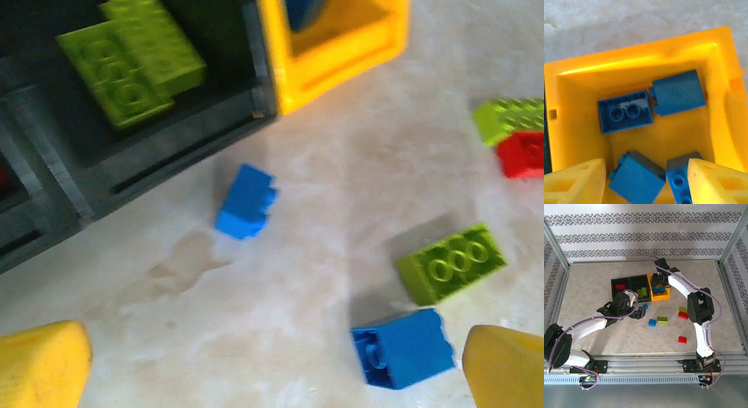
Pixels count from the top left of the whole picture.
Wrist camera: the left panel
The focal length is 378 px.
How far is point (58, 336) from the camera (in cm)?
8.2
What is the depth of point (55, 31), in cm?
23.1
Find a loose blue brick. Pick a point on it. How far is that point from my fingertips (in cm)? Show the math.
Where the fingertips would meet: at (277, 342), depth ≈ 9.4 cm
Loose blue brick: at (402, 348), depth ≈ 19.2 cm
Forward = object depth - fingertip depth = 19.2 - 9.4 = 9.8 cm
Right of the fingertips ≈ 6.5 cm
Down from the fingertips ≈ 3.9 cm
Straight-line distance = √(forward² + right² + down²) = √(9.8² + 6.5² + 3.9²) = 12.4 cm
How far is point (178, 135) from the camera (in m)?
0.188
